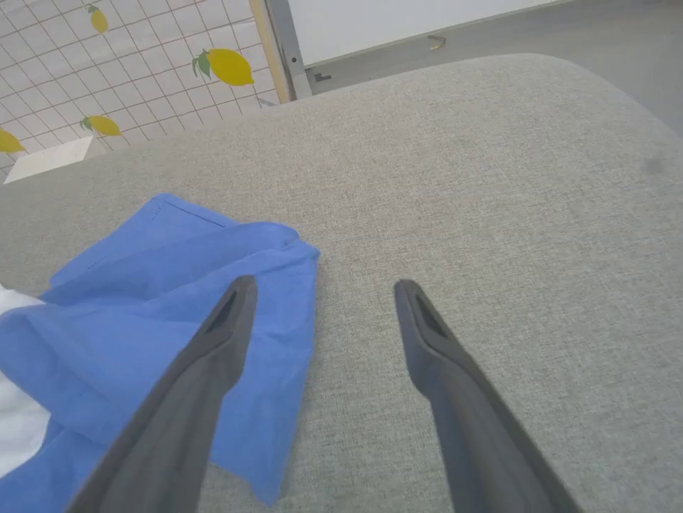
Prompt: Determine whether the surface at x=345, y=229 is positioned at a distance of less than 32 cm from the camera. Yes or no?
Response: Yes

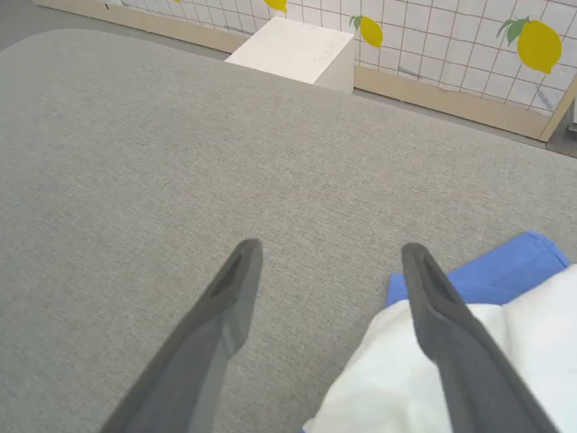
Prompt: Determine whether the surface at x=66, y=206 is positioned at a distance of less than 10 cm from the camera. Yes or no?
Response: No

